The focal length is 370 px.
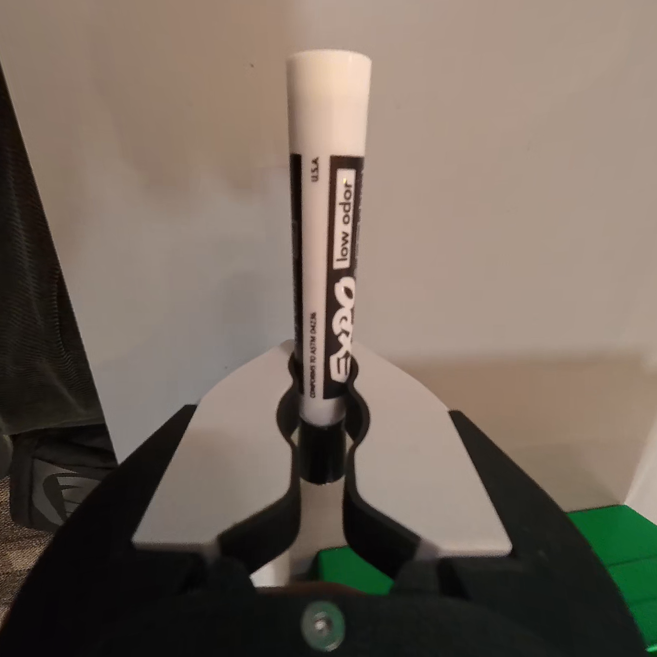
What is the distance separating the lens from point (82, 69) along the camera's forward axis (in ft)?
0.479

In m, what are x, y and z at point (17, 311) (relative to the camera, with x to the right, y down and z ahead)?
(-0.172, -0.007, 0.208)

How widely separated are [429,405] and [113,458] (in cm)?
92.7

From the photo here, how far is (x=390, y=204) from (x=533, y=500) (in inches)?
5.79

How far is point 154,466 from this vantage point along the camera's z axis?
7.5 cm

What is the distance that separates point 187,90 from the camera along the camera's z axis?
0.508 ft

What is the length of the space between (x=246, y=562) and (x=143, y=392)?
0.476 feet

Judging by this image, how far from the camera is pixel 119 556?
0.190 feet

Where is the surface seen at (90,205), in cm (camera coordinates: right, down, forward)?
(-9.7, -4.8, 15.9)

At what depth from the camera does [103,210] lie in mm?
160

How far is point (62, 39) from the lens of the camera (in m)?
0.142

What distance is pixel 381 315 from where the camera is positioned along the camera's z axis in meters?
0.203

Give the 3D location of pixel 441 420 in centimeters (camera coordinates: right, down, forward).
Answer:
(2.8, 2.4, 9.1)

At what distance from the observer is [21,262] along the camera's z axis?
0.201 meters

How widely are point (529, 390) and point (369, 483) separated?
8.24 inches

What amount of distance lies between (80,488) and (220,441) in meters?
0.955

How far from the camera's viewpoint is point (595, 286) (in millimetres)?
226

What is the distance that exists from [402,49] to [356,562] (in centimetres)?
28.1
